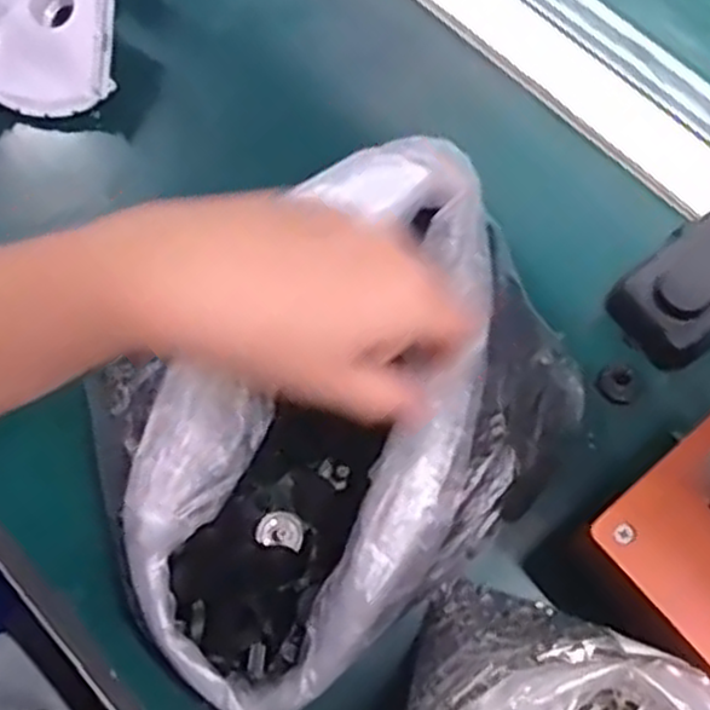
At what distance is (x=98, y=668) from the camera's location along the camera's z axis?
364 mm

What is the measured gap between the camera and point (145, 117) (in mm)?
462

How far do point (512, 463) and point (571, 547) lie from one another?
4.3cm

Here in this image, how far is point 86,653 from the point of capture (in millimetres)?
367

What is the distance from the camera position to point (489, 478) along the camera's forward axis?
1.155 feet

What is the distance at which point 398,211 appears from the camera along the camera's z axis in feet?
1.192

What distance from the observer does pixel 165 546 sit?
13.66 inches

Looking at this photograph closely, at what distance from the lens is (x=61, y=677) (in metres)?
0.547

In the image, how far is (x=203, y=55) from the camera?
48.4 centimetres

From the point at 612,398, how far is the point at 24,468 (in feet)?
0.870

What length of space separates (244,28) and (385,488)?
11.31 inches

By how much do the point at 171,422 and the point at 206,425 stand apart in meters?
0.015

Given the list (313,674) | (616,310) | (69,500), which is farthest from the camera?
(616,310)

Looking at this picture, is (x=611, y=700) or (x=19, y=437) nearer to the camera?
(x=611, y=700)

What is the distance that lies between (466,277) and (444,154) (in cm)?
5.5

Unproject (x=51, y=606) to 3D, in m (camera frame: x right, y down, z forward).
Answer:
(-0.127, 0.105, 0.373)

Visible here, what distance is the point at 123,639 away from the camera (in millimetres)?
364

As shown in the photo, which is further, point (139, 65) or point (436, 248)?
point (139, 65)

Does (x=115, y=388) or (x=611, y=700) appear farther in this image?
(x=115, y=388)

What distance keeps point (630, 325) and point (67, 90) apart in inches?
12.17

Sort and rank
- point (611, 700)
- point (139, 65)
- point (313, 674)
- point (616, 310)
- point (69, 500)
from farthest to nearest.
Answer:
point (139, 65), point (616, 310), point (69, 500), point (313, 674), point (611, 700)

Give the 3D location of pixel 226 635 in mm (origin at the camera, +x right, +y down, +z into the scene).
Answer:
(-51, 112, 353)

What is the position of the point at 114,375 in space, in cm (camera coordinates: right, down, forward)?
(-10.3, 0.9, 38.0)
